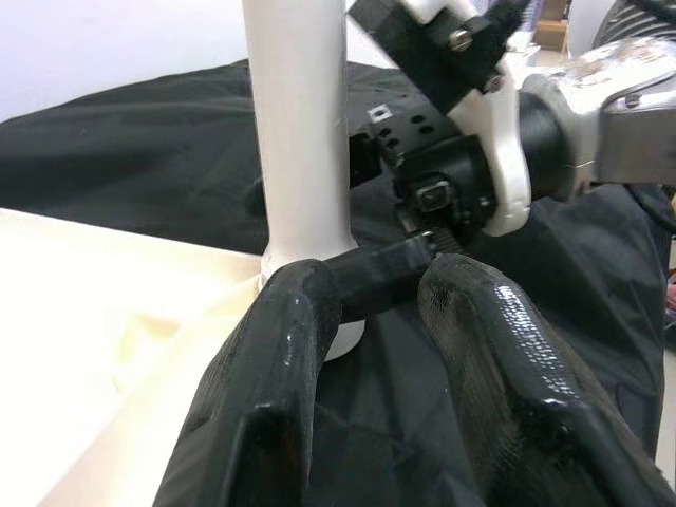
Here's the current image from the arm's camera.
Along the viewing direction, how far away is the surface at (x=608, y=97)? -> Depth: 16.1 cm.
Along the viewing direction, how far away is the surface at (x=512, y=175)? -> Depth: 15.4 cm.
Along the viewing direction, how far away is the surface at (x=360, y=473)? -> Depth: 19.0 cm.
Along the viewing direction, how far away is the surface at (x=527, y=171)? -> Depth: 16.9 cm.
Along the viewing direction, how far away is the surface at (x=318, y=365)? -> Depth: 7.8 cm.
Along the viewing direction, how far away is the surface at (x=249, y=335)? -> Depth: 6.6 cm.
